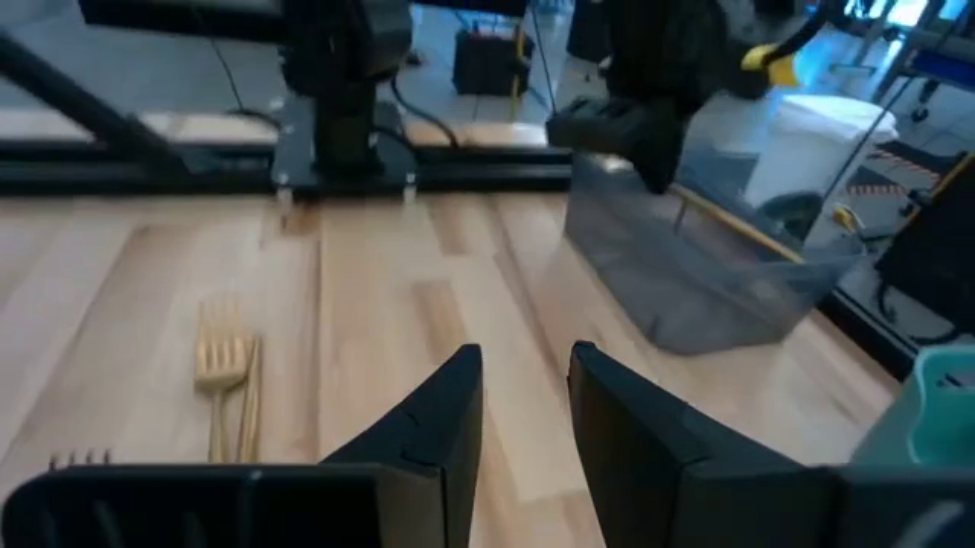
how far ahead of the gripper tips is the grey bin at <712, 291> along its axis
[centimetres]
Approximately 19 cm
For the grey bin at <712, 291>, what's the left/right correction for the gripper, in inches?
5 in right
